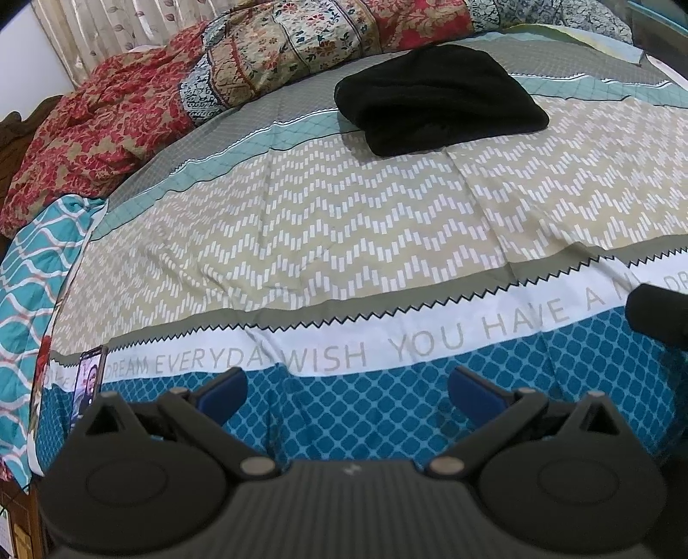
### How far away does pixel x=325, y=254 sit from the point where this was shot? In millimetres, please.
279 millimetres

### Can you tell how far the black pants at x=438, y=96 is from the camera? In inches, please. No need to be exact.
11 inches

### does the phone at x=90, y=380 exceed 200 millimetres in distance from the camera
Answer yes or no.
yes

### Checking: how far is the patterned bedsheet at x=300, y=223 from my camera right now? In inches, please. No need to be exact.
12 inches

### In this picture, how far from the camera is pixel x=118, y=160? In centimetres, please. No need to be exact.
55 centimetres

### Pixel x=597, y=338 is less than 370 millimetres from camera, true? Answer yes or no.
yes

